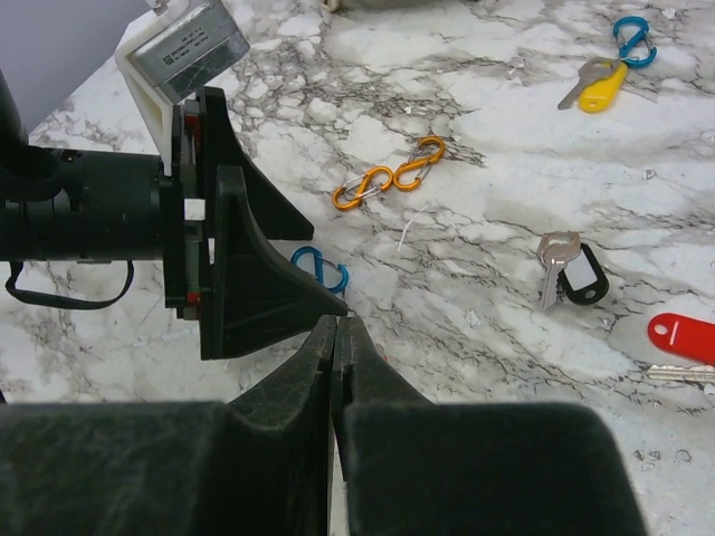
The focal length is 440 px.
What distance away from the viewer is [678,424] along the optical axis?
8.37 inches

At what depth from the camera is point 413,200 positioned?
0.32m

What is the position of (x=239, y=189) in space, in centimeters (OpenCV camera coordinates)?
(-4.8, -3.3, 17.7)

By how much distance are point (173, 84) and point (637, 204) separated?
26.4cm

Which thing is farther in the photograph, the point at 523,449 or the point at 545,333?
the point at 545,333

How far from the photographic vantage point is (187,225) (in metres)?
0.22

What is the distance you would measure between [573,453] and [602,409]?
0.23m

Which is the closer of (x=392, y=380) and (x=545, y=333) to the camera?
(x=392, y=380)

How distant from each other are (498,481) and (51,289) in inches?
19.04

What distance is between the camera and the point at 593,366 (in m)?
0.24

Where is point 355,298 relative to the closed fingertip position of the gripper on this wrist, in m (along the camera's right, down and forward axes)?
(0.004, 0.001, 0.153)

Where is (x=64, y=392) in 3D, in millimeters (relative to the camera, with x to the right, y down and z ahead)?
(-236, 98, 348)

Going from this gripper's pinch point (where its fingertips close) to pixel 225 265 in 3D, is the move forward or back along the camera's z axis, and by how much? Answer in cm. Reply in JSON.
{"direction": "forward", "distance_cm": 4.8}

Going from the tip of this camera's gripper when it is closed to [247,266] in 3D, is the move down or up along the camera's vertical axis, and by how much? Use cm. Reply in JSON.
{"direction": "up", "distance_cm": 2.0}

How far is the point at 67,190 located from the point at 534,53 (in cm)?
34.3

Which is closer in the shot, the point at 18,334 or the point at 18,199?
the point at 18,199

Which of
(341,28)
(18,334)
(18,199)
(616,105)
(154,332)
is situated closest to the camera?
(18,199)

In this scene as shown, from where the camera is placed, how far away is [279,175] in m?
0.38

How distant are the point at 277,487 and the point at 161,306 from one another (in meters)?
0.34

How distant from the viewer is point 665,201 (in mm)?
264

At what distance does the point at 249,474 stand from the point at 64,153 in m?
0.22

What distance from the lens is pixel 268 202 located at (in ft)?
1.00

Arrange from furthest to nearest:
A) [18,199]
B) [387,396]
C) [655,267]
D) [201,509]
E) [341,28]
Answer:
[341,28] → [655,267] → [18,199] → [387,396] → [201,509]

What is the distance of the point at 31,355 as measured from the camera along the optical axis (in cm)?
37.8

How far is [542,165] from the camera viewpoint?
0.30 meters

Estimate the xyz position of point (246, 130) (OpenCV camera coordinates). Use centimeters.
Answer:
(-10.9, -13.5, 42.4)

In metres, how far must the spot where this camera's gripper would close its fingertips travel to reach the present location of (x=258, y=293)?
0.09
